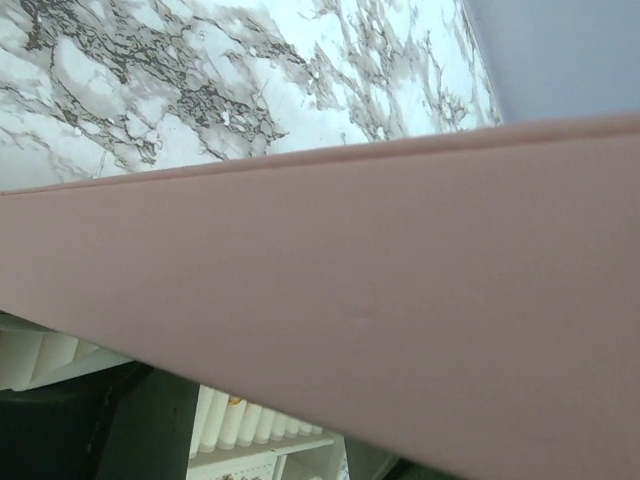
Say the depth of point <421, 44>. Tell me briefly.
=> Looks like 0.445m.
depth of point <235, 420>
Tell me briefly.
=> Somewhere near 0.215m.
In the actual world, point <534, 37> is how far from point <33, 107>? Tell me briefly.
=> 0.565m
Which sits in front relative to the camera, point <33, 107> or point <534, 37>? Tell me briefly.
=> Should be point <33, 107>.
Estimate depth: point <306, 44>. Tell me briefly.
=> About 0.310m.
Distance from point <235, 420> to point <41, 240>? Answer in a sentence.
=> It's about 0.154m.
